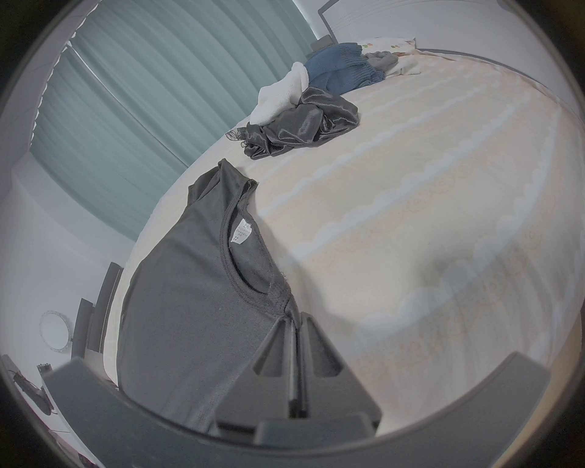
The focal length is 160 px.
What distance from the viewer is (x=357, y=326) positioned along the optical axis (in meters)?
0.080

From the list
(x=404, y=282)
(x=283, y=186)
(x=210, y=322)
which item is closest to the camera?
(x=404, y=282)

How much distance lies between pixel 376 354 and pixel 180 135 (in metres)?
1.846

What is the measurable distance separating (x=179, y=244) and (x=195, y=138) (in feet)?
5.014

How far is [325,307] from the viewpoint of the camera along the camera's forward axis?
96 millimetres

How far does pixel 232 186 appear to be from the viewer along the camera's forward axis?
23.3 cm

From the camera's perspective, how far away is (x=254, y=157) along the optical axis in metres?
0.297

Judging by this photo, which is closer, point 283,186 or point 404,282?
point 404,282

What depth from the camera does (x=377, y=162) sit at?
13.7 centimetres

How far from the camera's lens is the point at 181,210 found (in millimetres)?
434

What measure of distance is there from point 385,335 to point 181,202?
0.640 m

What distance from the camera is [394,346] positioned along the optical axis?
2.52 inches

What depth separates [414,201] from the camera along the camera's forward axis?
0.099 m

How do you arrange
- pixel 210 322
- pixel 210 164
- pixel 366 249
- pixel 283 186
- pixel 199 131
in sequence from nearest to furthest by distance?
1. pixel 366 249
2. pixel 210 322
3. pixel 283 186
4. pixel 210 164
5. pixel 199 131

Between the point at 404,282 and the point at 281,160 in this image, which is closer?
the point at 404,282

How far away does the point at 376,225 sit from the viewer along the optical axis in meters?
0.107

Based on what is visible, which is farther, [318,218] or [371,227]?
[318,218]

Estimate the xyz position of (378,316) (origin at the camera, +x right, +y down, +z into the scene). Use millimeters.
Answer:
(49, 47, 77)

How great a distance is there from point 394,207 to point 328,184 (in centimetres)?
7.1

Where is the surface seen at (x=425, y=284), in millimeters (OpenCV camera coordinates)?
(76, 29, 71)

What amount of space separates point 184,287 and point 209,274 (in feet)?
0.180

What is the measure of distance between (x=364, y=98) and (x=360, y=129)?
0.453ft

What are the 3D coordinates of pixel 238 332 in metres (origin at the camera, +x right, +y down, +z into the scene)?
(-0.043, 0.078, 0.109)
